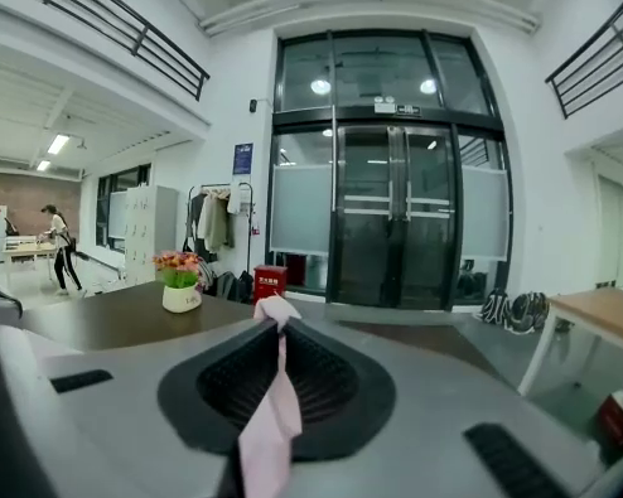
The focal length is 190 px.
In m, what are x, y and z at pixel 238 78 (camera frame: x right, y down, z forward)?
(-1.060, -2.675, 2.159)

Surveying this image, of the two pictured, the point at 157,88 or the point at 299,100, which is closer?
the point at 157,88

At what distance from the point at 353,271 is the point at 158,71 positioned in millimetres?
3813

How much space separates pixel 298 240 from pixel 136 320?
230.3 cm

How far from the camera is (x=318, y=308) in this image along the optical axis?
7.865 feet

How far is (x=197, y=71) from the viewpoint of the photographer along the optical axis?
1.997 m

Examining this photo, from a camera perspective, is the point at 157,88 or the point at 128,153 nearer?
the point at 157,88

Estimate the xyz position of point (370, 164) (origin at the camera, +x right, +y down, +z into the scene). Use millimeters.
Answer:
(786, -1076, 2316)

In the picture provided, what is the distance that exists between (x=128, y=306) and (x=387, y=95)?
343.0cm

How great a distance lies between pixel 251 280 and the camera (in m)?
2.242

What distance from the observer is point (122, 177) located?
10.770ft

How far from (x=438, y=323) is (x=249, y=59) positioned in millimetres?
4609

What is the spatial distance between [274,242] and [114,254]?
15.022 feet

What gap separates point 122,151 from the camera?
8.931 ft

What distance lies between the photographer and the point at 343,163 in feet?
7.792

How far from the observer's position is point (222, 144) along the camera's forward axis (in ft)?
7.612

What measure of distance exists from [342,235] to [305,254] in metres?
0.563

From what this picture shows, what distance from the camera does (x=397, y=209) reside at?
7.616 ft

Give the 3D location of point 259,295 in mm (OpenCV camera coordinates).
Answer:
(-585, 541, 2097)

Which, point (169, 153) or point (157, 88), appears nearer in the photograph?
point (157, 88)

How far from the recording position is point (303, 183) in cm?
253.7
